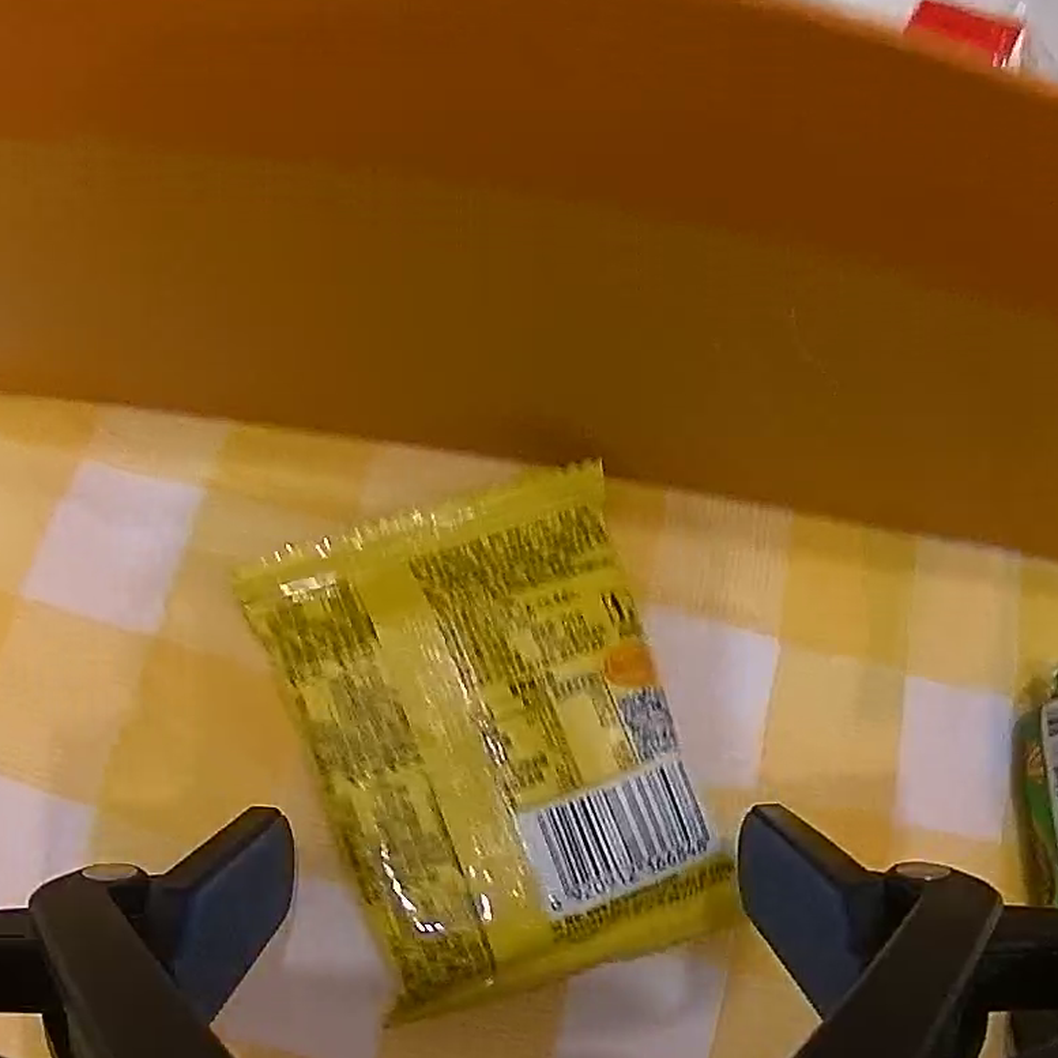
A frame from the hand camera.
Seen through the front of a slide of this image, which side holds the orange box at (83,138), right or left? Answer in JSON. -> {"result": "left"}
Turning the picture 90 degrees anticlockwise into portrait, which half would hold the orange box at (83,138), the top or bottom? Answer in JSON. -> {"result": "bottom"}
